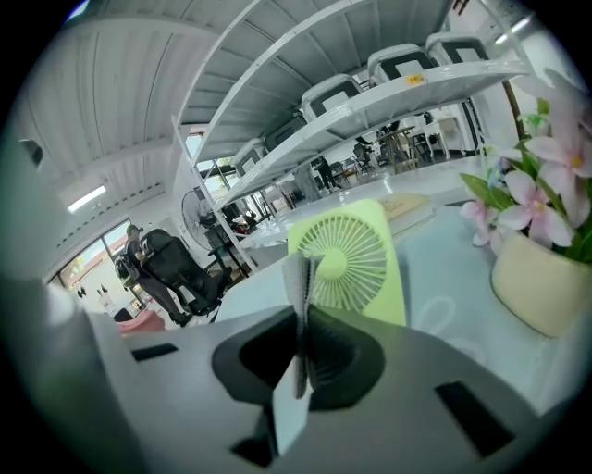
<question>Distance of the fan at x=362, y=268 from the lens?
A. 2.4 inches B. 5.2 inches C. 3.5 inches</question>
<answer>B.</answer>
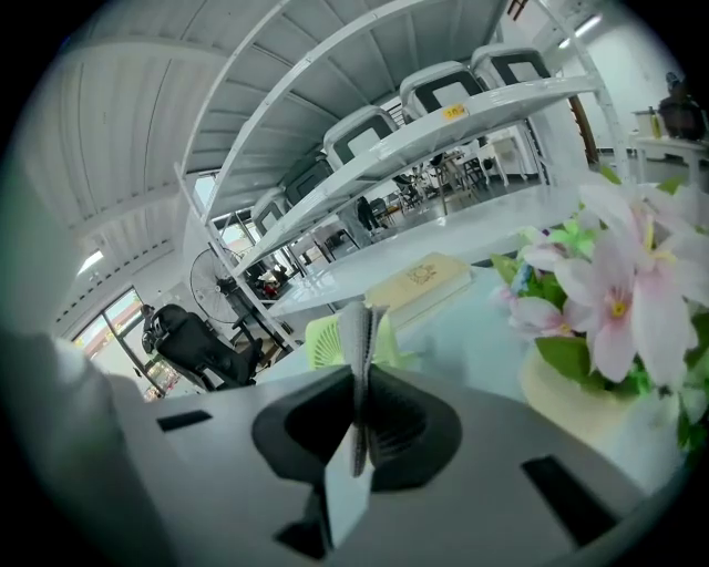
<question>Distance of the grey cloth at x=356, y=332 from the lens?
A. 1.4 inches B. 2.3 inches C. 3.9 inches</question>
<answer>C.</answer>
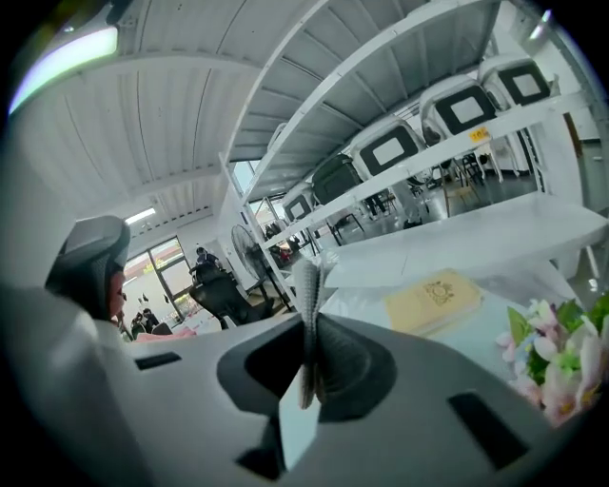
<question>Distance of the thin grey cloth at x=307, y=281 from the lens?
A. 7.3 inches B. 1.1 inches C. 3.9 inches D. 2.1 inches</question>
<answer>C.</answer>
